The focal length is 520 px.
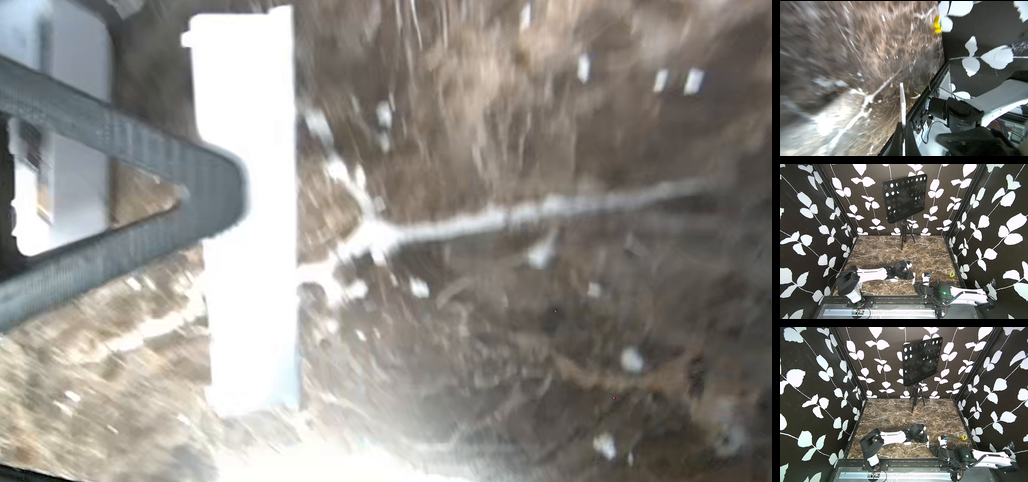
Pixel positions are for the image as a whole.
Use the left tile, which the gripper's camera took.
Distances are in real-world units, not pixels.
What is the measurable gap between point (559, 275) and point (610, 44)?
0.074 m

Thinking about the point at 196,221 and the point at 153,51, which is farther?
the point at 153,51

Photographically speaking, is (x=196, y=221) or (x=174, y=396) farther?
(x=174, y=396)

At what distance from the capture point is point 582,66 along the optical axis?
0.203 m

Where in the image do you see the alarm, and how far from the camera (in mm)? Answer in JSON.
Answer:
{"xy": [67, 41], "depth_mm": 231}

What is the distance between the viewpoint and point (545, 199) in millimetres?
201

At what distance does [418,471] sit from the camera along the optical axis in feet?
0.663

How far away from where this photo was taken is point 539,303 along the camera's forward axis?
19.8 centimetres

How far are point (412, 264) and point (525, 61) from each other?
0.256 ft

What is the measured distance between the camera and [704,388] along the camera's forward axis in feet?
0.606

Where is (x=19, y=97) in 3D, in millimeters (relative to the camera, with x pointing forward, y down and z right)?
(90, -28, -74)

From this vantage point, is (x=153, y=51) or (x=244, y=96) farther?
(x=153, y=51)

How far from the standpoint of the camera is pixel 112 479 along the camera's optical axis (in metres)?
0.238

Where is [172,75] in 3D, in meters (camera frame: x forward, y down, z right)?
(0.252, -0.080, -0.110)

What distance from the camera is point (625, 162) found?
0.197m

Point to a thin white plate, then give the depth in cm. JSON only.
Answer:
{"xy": [258, 209], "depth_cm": 13.2}

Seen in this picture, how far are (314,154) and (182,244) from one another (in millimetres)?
117

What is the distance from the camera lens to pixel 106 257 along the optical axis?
0.106m

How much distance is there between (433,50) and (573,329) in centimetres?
10.8
